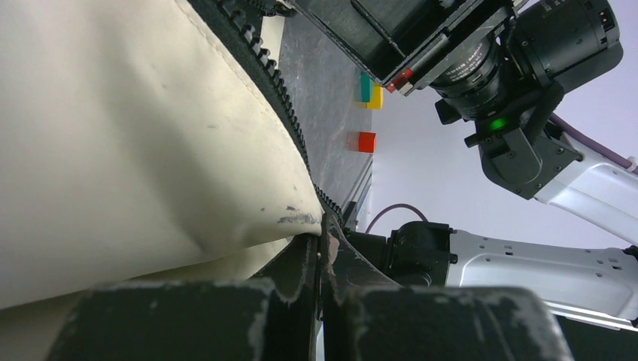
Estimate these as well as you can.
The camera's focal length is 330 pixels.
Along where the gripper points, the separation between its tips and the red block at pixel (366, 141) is 31.3 cm.
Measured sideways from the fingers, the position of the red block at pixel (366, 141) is 7.5 cm to the right.
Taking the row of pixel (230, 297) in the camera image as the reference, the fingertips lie above it.
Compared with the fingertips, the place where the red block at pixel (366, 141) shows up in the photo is higher.
